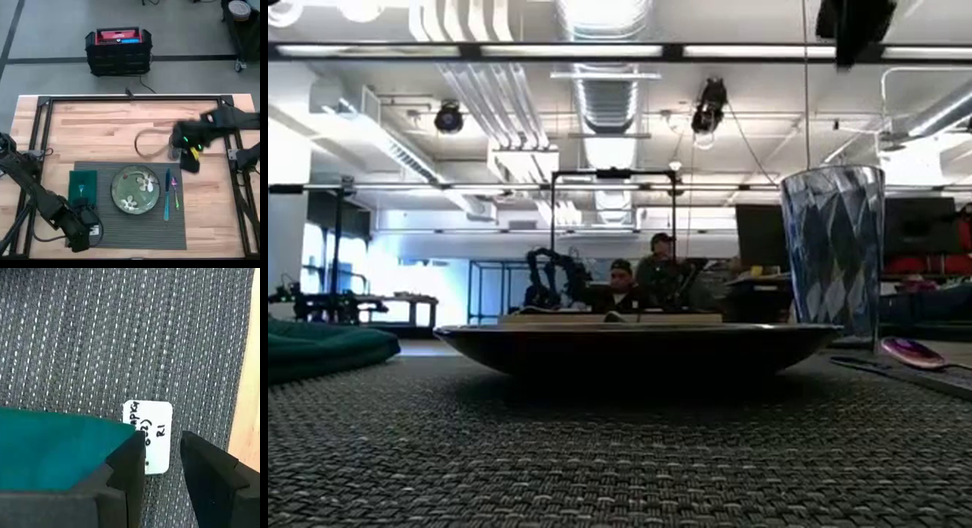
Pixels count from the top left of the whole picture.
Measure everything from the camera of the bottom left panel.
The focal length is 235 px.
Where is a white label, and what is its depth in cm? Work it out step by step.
Position in the image: (150, 434)
Edge pixels: (147, 401), (147, 474)
Size in pixels = 474 - 401 = 73 px
Real size ≈ 5.3 cm
Distance = focal length × real size / size in pixels = 235 × 5.3 / 73 = 17.1 cm
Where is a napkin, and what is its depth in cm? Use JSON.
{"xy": [3, 448], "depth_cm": 13.0}
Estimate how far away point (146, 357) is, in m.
0.17
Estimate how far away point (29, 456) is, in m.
0.13
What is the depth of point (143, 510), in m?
0.17
